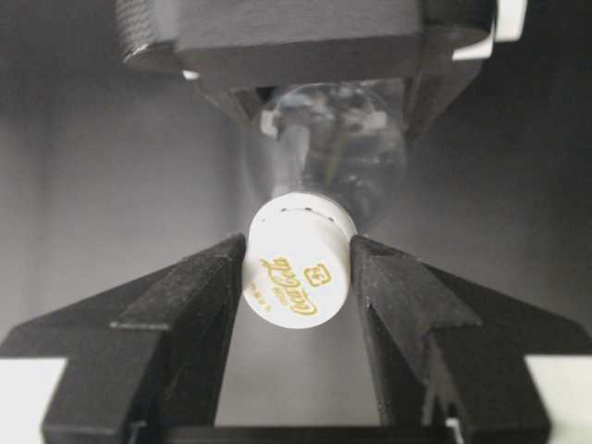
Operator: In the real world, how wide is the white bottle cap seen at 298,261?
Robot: I'd put it at 0.027 m.
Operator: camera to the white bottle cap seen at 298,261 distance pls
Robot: The white bottle cap seen at 298,261 sits about 0.150 m away.
